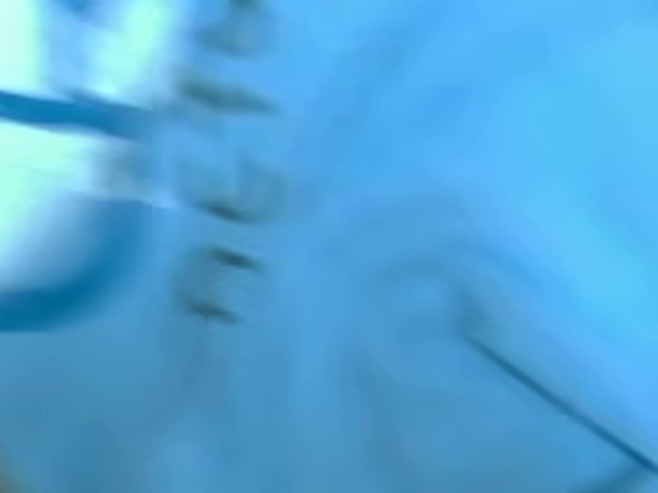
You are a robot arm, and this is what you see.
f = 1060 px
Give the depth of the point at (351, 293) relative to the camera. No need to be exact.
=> 8 inches.
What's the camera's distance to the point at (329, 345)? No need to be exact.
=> 8 inches.
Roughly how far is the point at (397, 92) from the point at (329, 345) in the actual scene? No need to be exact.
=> 2 inches.
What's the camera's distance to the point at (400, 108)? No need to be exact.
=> 9 inches.
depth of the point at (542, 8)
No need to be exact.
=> 9 inches.
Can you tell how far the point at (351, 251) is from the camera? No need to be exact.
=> 8 inches.
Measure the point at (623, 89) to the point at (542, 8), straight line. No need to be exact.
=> 1 inch.
